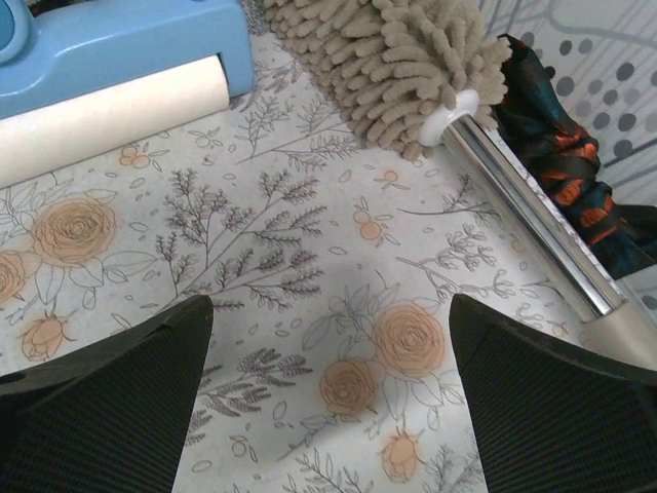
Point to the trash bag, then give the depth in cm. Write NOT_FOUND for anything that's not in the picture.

NOT_FOUND

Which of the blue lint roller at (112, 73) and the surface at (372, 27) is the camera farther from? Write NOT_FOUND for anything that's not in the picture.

surface at (372, 27)

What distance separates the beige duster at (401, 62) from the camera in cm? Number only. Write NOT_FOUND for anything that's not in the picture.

21.5

